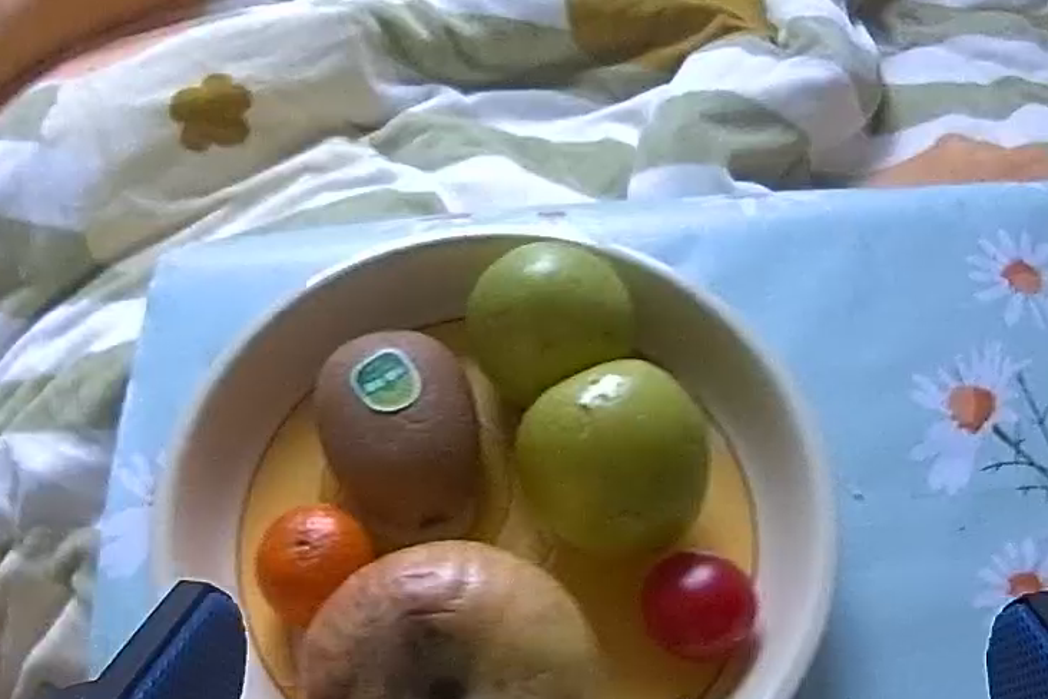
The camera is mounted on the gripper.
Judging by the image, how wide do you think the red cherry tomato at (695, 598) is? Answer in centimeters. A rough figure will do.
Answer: roughly 3 cm
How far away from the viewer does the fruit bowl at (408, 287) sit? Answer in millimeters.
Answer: 296 mm from the camera.
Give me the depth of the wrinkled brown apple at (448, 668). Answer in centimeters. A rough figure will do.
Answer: Its depth is about 19 cm.
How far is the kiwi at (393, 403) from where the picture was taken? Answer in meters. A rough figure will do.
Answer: Close to 0.25 m.
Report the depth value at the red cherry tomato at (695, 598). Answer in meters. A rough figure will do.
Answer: Roughly 0.23 m.
